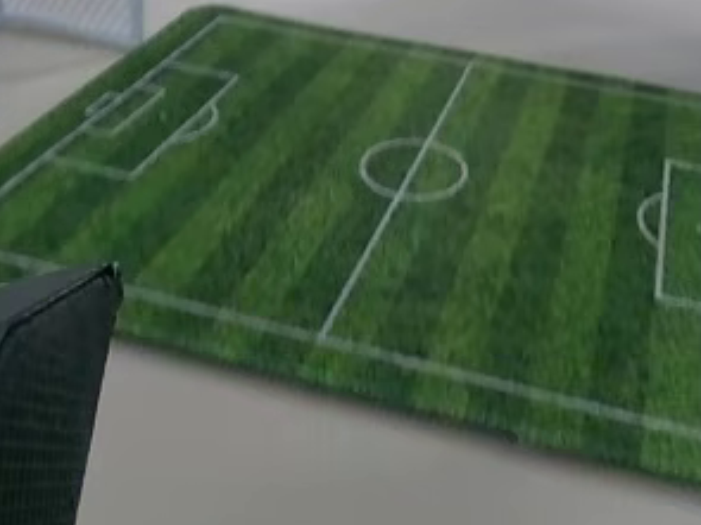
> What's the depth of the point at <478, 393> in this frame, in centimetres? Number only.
20.2
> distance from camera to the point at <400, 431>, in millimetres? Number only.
197
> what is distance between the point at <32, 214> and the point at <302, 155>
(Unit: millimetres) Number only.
80
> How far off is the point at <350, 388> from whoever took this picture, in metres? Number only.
0.202
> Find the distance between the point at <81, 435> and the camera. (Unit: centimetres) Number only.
9.2
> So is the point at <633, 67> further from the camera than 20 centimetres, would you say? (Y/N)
Y
